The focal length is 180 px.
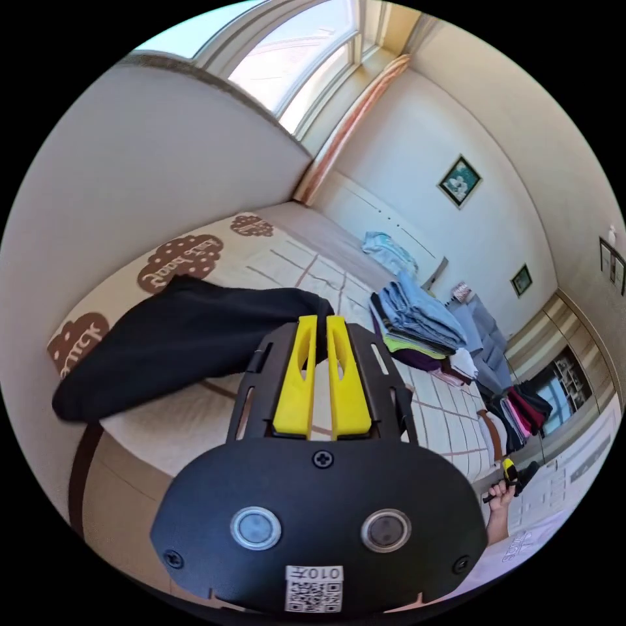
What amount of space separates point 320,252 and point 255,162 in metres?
0.700

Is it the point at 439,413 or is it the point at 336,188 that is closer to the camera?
the point at 439,413

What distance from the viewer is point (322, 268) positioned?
1003 millimetres

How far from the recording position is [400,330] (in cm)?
72.3

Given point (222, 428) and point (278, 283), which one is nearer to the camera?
point (222, 428)

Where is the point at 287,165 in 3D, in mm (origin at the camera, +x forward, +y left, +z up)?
(1170, 214, 1246)

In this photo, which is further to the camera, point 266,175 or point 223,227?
point 266,175

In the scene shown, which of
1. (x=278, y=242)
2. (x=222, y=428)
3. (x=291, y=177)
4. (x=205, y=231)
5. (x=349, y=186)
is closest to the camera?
(x=222, y=428)

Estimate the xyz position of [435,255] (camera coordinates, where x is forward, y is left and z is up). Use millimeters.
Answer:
(2320, -1830, 972)

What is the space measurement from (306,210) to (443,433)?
2188mm

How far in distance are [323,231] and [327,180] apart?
98.8 cm

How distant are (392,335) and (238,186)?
1100 millimetres

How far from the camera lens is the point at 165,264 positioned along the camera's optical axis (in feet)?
1.499

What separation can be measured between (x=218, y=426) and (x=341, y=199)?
8.221ft

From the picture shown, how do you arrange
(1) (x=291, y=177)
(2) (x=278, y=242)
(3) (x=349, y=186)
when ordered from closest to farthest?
(2) (x=278, y=242), (1) (x=291, y=177), (3) (x=349, y=186)

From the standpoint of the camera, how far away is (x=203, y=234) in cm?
65.0

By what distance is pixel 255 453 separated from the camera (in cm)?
4.8

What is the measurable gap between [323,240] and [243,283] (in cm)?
99.9

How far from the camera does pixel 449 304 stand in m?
2.701

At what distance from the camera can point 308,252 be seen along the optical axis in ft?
3.464

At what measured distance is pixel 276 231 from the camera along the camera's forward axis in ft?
3.371

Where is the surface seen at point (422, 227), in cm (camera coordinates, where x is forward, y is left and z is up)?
(215.2, -154.8, 130.6)

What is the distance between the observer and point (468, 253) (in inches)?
86.41
